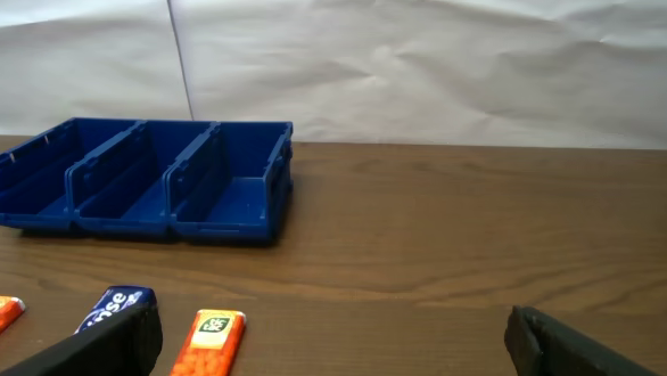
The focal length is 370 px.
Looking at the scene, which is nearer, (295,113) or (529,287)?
(529,287)

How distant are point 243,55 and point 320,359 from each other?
46.6 centimetres

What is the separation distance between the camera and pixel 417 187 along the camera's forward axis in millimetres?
471

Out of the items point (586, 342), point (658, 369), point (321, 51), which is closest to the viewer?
point (586, 342)

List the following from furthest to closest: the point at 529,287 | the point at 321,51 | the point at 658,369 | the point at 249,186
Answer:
the point at 321,51, the point at 249,186, the point at 529,287, the point at 658,369

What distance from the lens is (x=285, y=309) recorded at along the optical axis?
12.17 inches

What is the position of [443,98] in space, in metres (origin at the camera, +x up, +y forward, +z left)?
(0.137, 0.570, -0.169)

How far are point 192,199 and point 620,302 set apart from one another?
401 millimetres

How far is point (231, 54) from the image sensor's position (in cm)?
57.5

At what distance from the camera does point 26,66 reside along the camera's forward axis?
62.1 centimetres

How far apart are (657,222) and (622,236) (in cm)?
6.1

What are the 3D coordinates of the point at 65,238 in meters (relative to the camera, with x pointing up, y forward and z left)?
(-0.053, 0.392, 0.283)

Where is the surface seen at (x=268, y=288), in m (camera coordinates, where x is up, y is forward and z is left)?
(-0.090, 0.331, 0.058)

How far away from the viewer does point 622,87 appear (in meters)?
0.538

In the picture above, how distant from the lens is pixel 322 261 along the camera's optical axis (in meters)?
0.359

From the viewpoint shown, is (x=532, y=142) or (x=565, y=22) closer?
(x=565, y=22)

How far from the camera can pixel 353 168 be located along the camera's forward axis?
0.517 metres

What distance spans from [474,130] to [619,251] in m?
0.279

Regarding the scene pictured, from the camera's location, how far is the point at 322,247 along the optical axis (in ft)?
1.231

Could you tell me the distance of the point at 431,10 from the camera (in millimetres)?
516

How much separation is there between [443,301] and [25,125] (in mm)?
768

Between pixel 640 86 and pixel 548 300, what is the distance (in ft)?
1.397

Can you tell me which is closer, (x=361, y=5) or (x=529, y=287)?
(x=529, y=287)
